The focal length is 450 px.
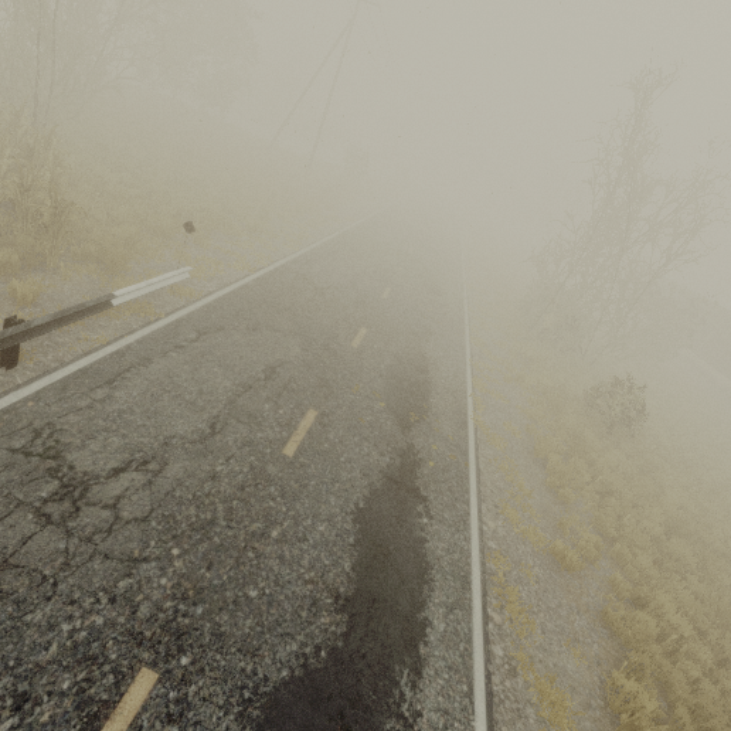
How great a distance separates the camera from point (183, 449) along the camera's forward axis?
6.82 meters

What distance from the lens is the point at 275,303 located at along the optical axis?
12457 millimetres

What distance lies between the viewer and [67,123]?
687 inches

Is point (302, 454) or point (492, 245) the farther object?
point (492, 245)

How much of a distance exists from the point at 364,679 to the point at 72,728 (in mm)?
2785

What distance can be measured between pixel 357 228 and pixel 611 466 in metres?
17.9

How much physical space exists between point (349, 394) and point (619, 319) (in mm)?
16154

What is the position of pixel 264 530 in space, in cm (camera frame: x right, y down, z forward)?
(-135, 221, 623)

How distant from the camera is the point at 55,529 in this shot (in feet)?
17.0

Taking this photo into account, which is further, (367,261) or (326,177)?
(326,177)

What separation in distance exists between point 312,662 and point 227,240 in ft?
44.5

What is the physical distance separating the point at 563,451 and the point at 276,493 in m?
8.91

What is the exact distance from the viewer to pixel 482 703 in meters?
5.64

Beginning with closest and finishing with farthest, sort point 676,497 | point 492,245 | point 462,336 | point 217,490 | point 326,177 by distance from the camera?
point 217,490, point 676,497, point 462,336, point 326,177, point 492,245

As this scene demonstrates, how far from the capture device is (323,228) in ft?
74.7

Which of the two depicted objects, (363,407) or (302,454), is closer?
(302,454)

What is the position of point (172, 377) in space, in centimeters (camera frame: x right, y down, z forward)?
(-338, 20, 813)

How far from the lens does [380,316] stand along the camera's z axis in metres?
15.0

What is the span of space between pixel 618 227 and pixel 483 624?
17.0m

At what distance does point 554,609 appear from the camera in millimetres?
7693

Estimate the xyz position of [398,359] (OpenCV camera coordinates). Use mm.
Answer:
(971, -203, 12813)

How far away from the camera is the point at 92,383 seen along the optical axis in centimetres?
728

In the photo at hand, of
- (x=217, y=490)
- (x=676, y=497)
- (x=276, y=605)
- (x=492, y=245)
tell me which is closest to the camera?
(x=276, y=605)
